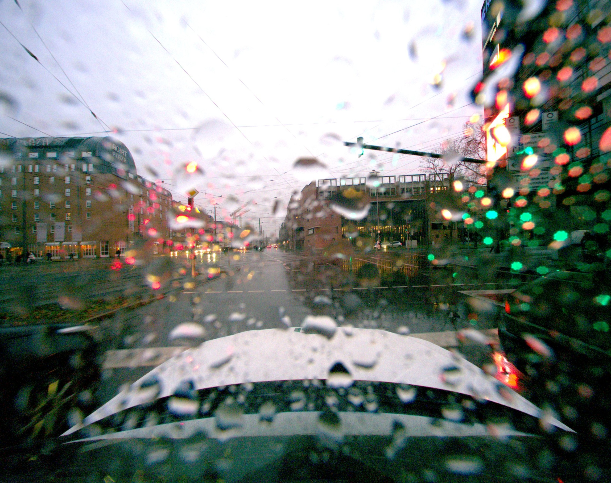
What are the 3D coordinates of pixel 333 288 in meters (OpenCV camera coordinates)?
(0.79, 1.60, 7.64)

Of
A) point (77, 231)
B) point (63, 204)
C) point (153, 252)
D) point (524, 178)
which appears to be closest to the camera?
point (524, 178)

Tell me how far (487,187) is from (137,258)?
222ft

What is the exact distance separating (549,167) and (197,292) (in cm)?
1677

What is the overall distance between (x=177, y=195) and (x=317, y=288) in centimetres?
732

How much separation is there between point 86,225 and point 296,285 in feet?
221

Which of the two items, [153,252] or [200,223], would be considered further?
[153,252]

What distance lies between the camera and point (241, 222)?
36.2ft

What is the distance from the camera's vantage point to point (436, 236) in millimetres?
63740

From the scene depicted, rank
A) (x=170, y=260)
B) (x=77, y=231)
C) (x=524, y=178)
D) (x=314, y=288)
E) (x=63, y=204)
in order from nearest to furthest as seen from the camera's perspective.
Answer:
(x=314, y=288) → (x=170, y=260) → (x=524, y=178) → (x=77, y=231) → (x=63, y=204)

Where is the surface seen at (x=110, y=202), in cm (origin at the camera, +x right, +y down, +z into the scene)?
(-4582, -856, 5247)

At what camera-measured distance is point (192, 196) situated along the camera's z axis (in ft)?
33.3

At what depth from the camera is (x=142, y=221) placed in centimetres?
6505

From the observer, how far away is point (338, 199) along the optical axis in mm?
66072

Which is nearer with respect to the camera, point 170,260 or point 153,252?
point 170,260

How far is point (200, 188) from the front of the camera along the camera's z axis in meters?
10.2

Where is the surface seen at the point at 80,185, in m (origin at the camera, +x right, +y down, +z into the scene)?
(-52.32, -12.22, 52.30)

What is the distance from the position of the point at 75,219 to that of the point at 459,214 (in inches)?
2885

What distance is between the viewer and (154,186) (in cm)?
948

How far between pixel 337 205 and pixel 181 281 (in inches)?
2320

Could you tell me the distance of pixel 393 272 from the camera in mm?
40413

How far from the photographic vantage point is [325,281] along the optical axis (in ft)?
30.5

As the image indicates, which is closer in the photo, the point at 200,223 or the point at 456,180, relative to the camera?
the point at 200,223
